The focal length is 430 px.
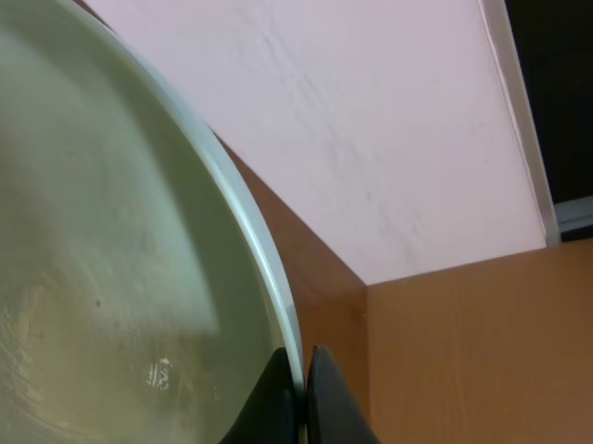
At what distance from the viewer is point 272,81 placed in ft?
1.744

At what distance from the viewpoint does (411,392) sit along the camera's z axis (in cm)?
75.9

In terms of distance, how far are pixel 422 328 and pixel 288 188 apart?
0.375 meters

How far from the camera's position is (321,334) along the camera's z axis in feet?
2.316

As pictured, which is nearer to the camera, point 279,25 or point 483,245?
point 279,25

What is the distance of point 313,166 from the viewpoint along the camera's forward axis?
0.649 metres

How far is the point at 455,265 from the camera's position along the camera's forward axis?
0.842 m

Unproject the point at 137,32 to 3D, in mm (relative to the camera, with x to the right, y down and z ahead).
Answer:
(-178, -212, 480)

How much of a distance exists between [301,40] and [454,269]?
1.819 feet

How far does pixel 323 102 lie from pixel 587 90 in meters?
0.380

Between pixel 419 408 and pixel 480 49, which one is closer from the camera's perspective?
pixel 480 49

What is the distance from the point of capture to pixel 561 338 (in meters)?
0.679

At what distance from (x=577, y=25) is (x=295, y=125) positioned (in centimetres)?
37.1

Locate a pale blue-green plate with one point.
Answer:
(36, 256)

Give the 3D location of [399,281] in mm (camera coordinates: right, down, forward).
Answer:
(213, 123, 888)

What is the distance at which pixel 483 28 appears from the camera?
1.515ft

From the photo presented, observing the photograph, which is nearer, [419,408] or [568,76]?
[568,76]

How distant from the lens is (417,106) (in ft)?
1.800
